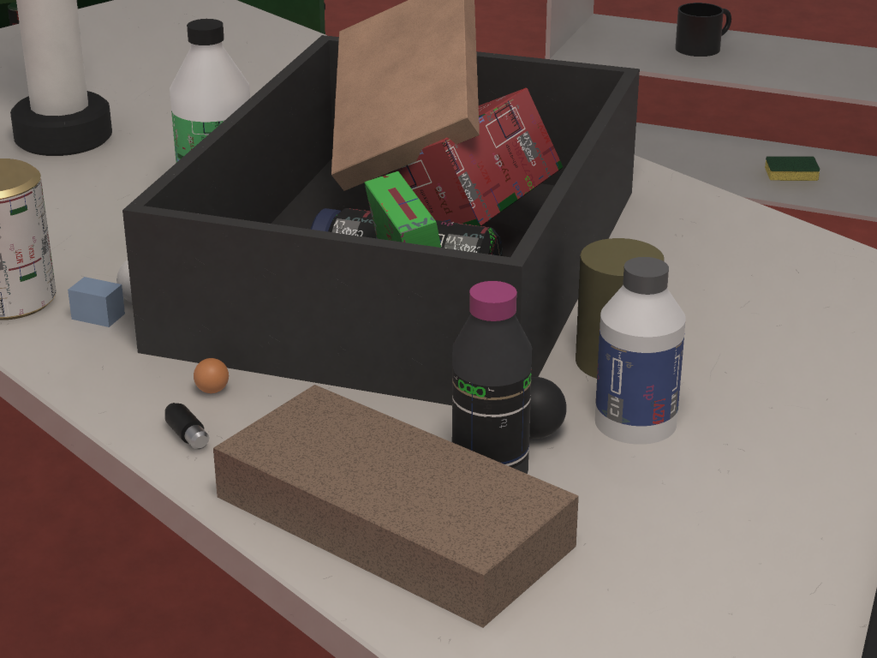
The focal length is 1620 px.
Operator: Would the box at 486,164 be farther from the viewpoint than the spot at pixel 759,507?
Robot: yep
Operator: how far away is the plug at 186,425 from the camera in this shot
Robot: roughly 1.114 m
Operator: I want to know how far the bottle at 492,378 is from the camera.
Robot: roughly 1.031 m
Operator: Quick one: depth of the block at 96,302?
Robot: roughly 1.260 m
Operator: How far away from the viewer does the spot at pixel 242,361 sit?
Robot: roughly 1.205 m
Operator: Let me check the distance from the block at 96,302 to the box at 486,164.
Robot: roughly 0.327 m
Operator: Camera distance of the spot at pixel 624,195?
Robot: roughly 1.450 m
